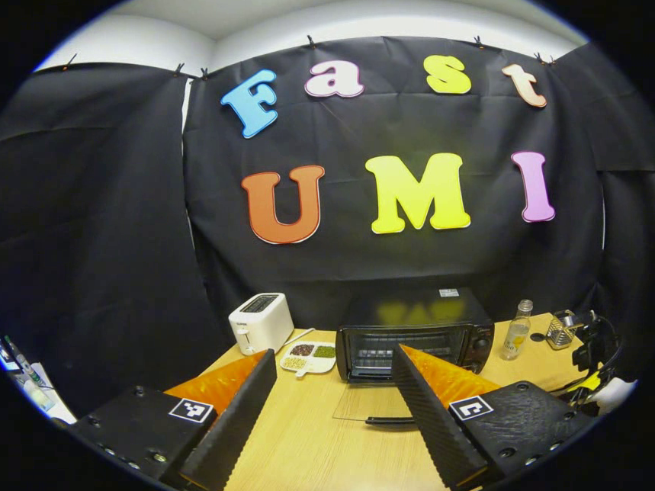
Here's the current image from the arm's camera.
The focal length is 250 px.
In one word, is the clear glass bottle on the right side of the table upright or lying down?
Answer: Upright
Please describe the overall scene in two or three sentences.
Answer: A light wooden table holds a white toaster, a black toaster oven, a divided white dish of food and a clear glass bottle. Behind it hangs a black curtain decorated with large colourful letters that spell "Fast UMI". Two gripper fingers with orange parts and black-and-white markers extend into the view from the bottom.
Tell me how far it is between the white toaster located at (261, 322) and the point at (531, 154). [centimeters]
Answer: 108.1
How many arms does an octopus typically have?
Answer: An octopus typically has eight arms.
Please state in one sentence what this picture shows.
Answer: The picture shows a wide-angle view from a gripper facing a wooden table with kitchen items, in front of a black curtain bearing colourful letters.
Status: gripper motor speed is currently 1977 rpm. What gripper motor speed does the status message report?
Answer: The reported gripper motor speed is 1977 rpm.
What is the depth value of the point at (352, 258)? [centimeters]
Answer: 78.7
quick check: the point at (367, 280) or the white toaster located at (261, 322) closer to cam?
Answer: white toaster located at (261, 322)
